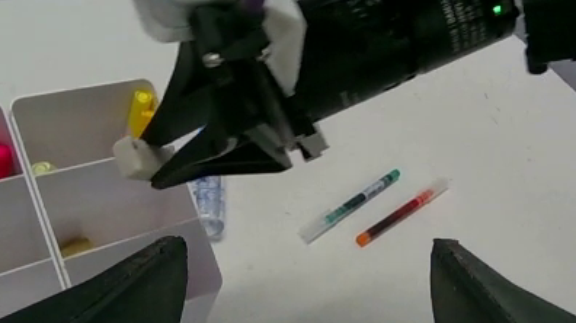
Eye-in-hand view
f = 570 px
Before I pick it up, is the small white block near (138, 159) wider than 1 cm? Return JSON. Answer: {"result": true}
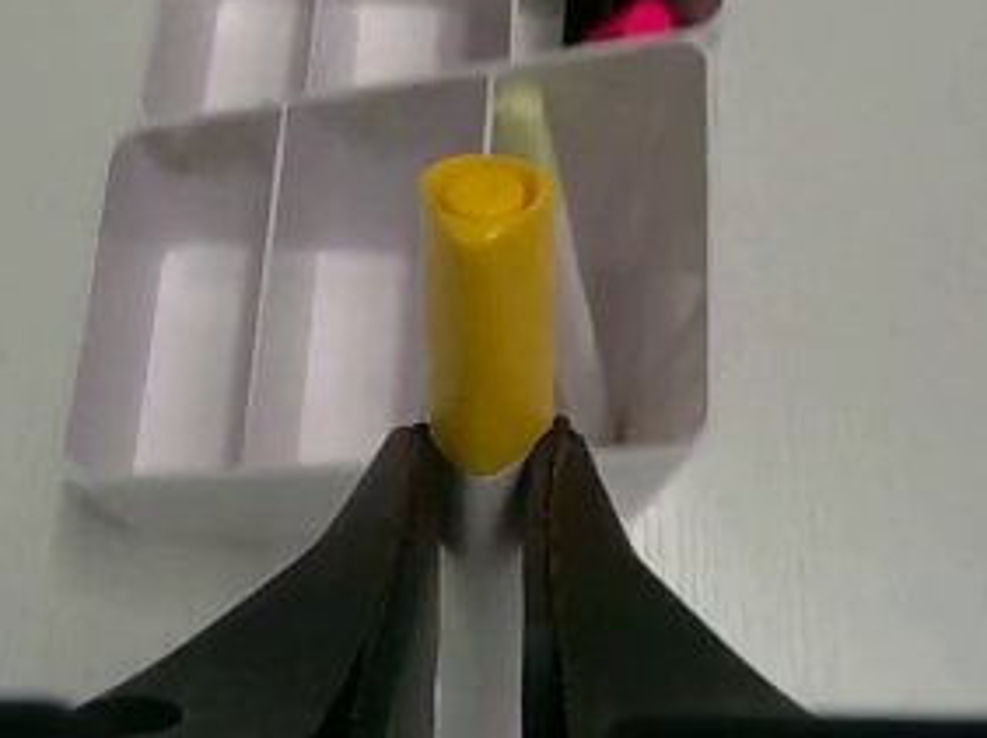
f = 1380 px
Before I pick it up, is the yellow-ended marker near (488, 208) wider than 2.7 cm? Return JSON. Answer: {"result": false}
